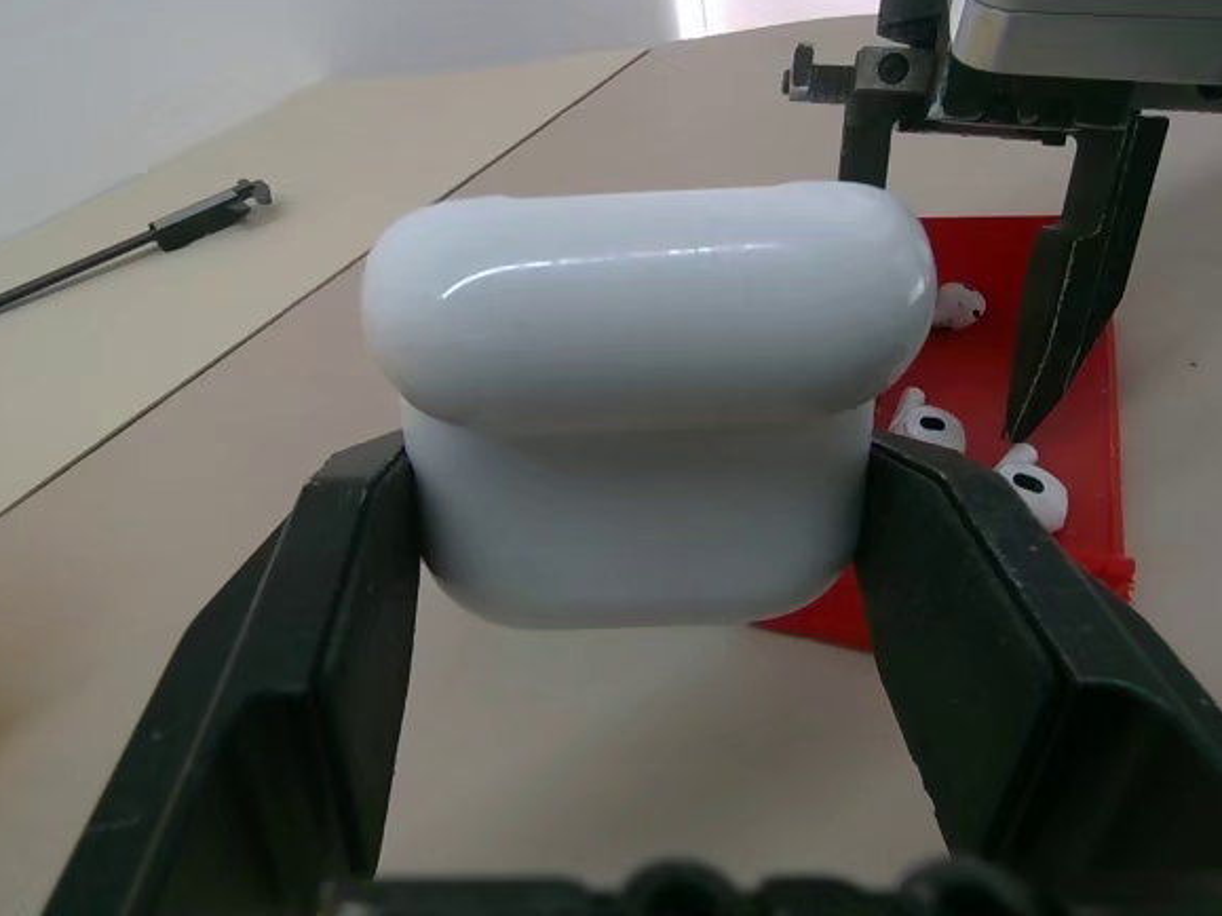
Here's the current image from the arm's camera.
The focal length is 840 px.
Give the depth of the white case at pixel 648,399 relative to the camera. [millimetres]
75
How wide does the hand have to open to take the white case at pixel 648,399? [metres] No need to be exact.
0.05
